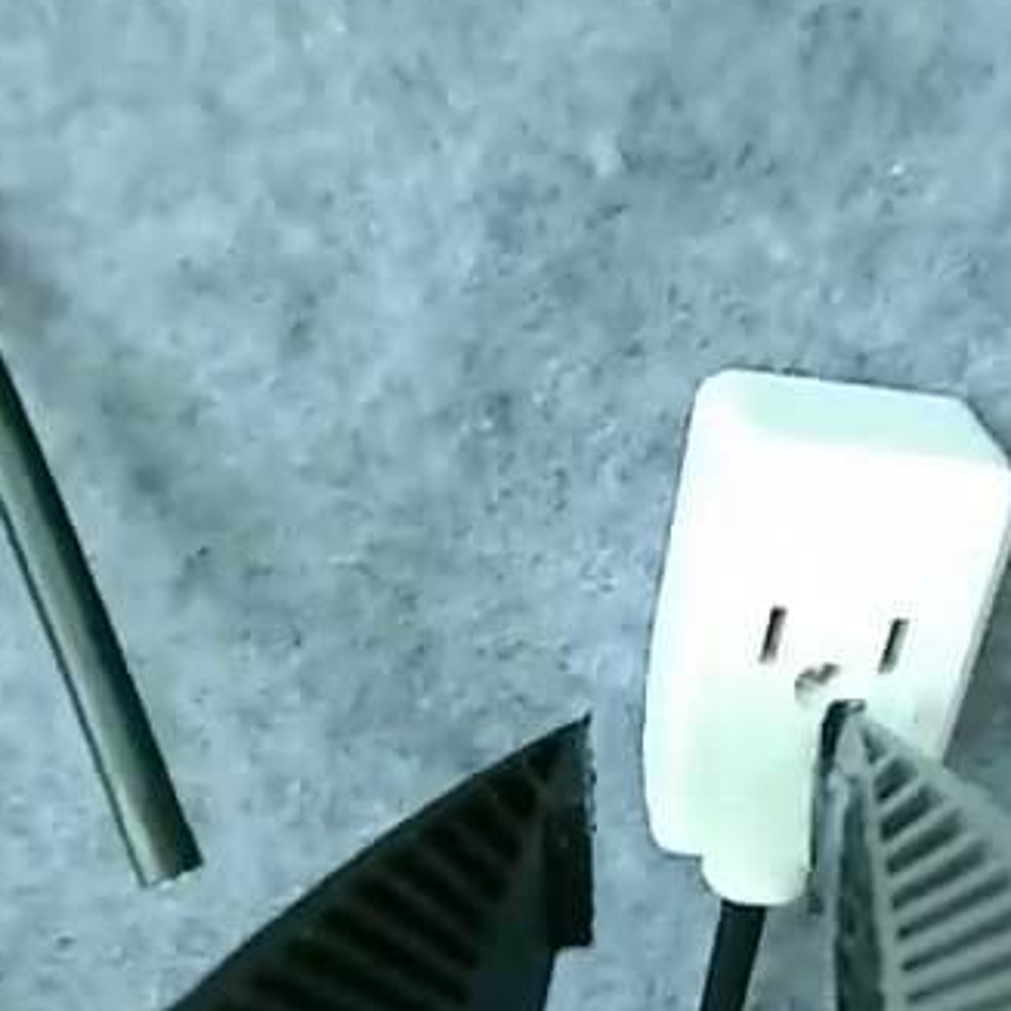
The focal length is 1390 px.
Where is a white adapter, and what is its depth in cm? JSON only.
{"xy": [845, 520], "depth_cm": 12.5}
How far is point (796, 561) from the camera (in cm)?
12.7
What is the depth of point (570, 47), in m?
0.125
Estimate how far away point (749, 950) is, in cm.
16.5
